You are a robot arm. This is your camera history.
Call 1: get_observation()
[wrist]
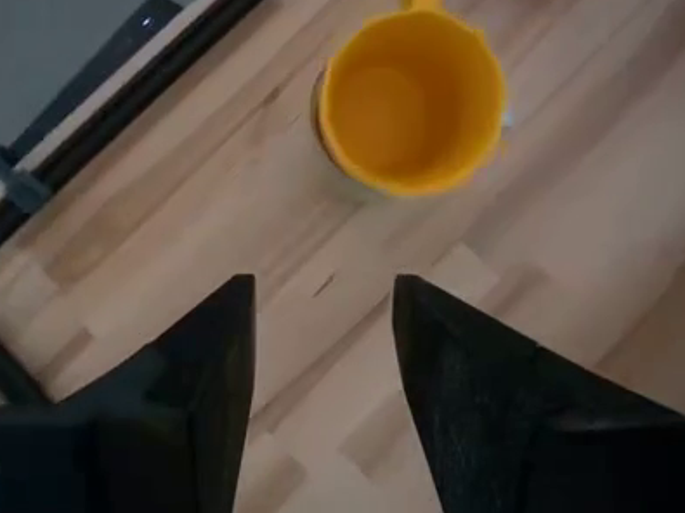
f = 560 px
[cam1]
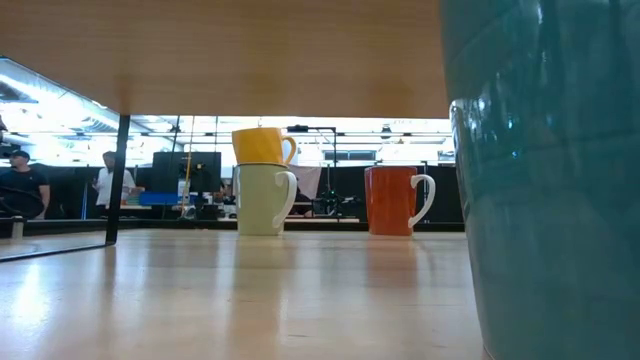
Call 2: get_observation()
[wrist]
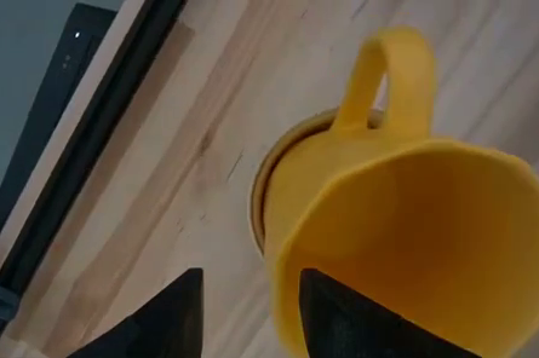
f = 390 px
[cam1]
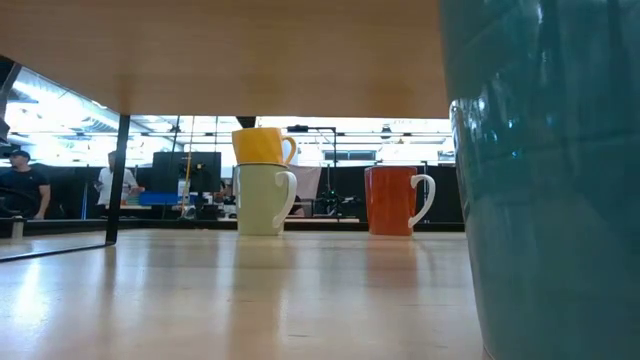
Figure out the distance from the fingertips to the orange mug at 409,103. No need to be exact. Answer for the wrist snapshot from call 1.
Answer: 0.25 m
